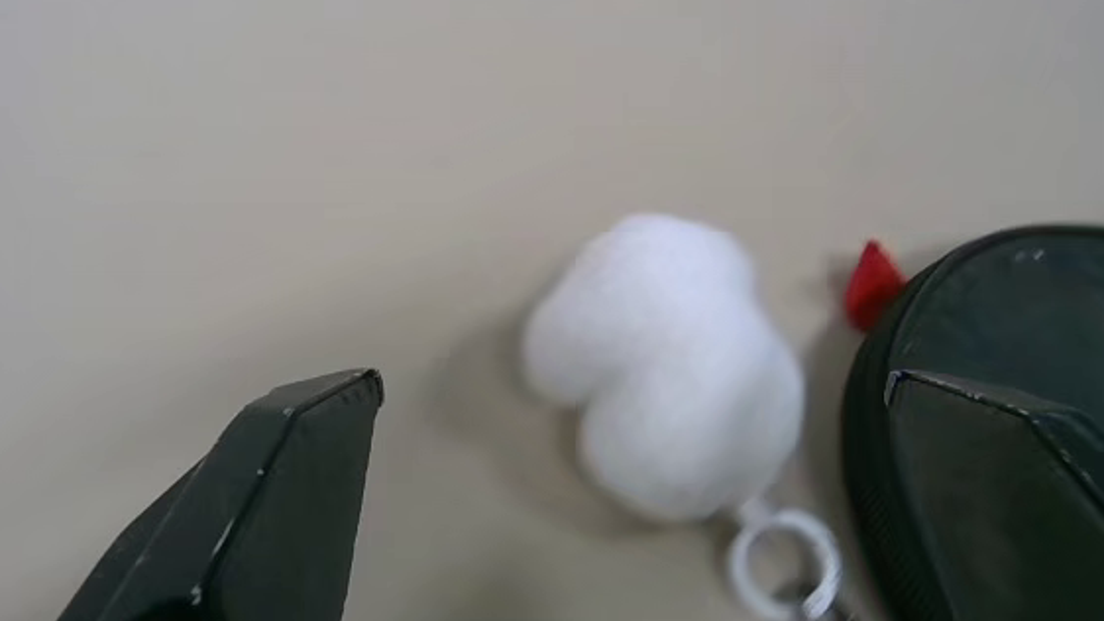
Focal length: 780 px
Does a 110 millimetres opening suffice to grasp the white fluffy pom-pom at column 670, row 364 across its width? Yes or no?
Yes
What's the distance to the white fluffy pom-pom at column 670, row 364 from the camera position, in mm?
Around 156 millimetres
